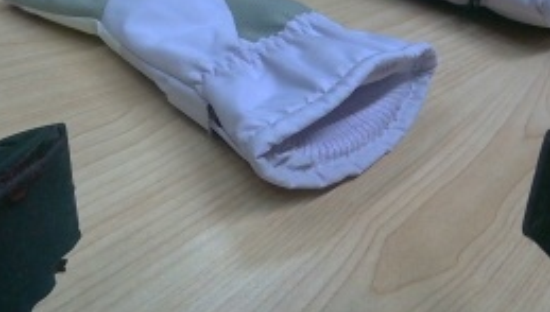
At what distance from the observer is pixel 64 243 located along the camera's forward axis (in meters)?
0.081

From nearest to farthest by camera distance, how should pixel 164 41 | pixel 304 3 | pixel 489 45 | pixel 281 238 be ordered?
pixel 281 238
pixel 164 41
pixel 489 45
pixel 304 3

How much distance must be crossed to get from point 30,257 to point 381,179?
0.148 m

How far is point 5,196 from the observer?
2.50 inches

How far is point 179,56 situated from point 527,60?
222mm

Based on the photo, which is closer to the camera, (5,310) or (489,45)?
(5,310)

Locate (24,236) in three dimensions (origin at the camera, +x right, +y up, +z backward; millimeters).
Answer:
(-38, -12, -69)

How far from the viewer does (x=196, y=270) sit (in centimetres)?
15.0

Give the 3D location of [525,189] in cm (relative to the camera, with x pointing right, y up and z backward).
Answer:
(10.5, -1.4, -19.9)

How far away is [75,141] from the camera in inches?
7.46

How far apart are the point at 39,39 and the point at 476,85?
0.813 ft

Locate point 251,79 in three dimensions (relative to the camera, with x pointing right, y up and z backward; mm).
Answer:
(-9, 30, -182)

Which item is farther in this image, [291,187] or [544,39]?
[544,39]

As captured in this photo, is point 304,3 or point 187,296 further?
point 304,3

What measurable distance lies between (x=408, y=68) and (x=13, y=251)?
0.174m

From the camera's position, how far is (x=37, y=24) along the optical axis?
0.262 meters

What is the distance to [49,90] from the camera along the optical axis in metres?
0.215

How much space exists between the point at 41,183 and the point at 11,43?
212 mm

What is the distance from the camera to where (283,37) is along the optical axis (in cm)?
20.7

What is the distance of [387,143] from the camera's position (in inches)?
8.02

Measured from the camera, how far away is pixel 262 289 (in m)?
0.148

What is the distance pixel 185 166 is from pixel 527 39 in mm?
260

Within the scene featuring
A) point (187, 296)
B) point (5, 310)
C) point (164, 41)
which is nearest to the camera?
point (5, 310)
